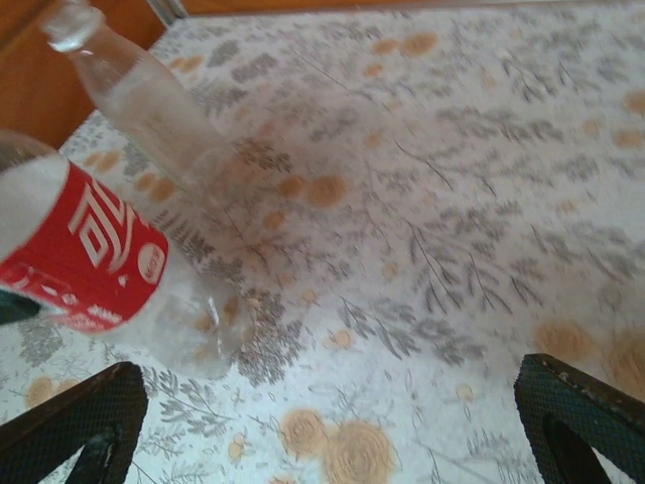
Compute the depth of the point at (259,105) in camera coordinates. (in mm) Roughly 476 millimeters
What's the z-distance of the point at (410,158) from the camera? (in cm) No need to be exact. Roughly 35 centimeters
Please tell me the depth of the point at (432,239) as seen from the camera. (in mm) Roughly 299 millimeters
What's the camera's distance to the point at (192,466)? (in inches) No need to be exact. Roughly 11 inches
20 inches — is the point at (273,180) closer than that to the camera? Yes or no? Yes
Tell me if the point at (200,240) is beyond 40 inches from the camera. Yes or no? No
